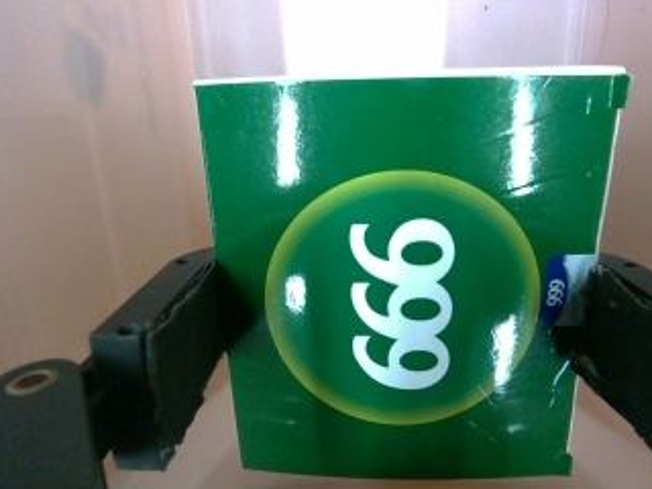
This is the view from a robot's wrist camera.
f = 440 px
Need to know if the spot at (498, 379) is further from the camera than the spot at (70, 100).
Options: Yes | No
No
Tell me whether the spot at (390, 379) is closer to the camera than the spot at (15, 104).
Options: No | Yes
Yes
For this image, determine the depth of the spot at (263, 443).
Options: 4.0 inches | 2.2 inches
4.0 inches
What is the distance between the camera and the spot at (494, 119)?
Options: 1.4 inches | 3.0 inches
3.0 inches
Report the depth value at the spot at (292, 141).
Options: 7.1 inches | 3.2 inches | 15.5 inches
3.2 inches
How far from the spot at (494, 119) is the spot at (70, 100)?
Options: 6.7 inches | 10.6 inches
6.7 inches
